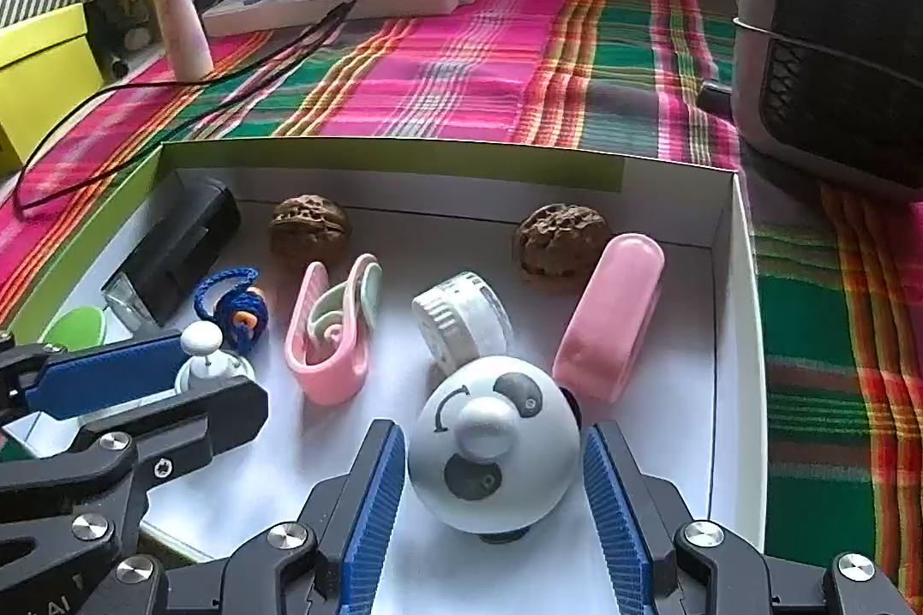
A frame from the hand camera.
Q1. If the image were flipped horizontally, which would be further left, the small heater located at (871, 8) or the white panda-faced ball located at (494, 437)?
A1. The small heater.

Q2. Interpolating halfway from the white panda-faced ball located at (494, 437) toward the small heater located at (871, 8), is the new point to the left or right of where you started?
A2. Right.

